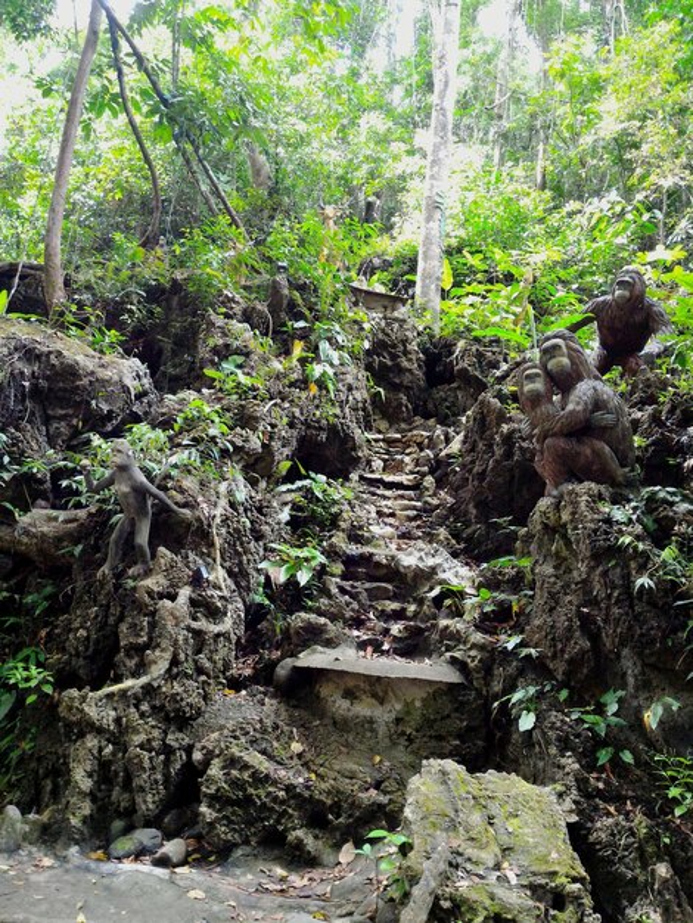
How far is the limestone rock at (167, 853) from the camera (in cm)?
392.2
